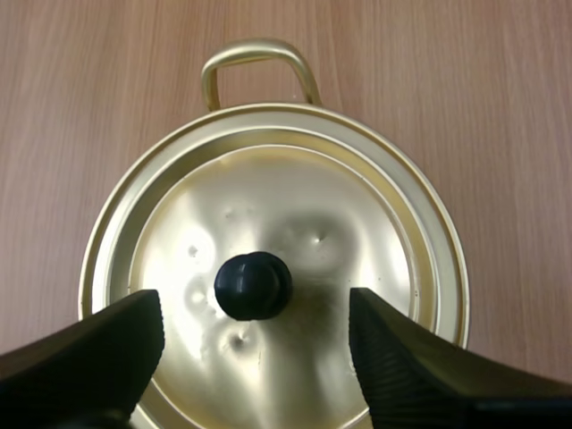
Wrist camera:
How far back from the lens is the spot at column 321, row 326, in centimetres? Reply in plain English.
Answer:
Looking through the camera, the spot at column 321, row 326 is about 14.4 centimeters away.
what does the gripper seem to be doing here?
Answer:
it looks like it's lined up over the knob, maybe to grab the lid or just after letting it go.
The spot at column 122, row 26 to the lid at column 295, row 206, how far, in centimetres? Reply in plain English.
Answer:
Taking depth into account, the spot at column 122, row 26 and the lid at column 295, row 206 are 22.7 centimeters apart.
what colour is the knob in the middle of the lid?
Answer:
the knob is black.
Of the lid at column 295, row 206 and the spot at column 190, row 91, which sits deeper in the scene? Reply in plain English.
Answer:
Comparing the lid at column 295, row 206 with the spot at column 190, row 91, the object at greater depth is the spot at column 190, row 91.
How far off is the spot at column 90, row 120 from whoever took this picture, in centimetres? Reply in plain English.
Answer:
The camera's distance to the spot at column 90, row 120 comes out to 26.0 centimeters.
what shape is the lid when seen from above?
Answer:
it's round, like a circle.
